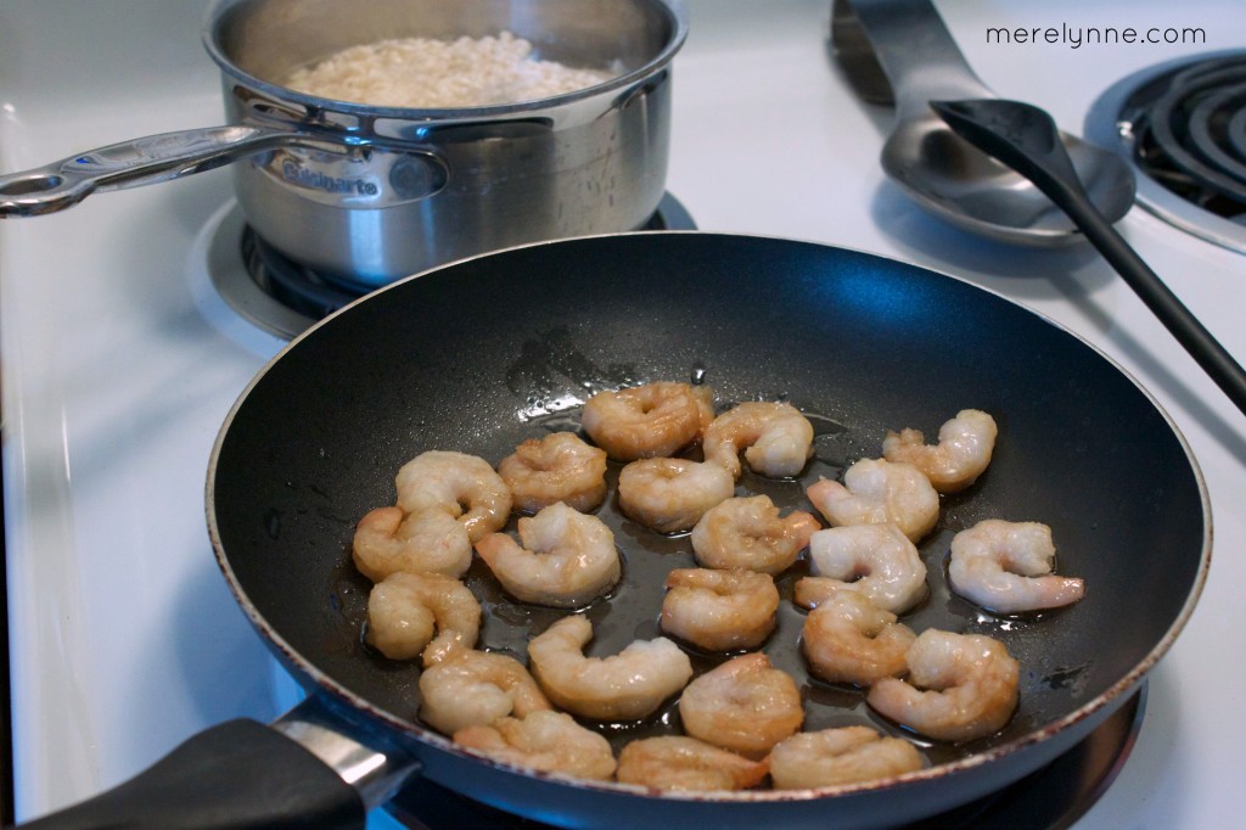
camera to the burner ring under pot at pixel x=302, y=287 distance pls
Approximately 65.1 cm.
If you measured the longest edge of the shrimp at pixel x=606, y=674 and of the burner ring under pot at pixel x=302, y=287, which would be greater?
the burner ring under pot
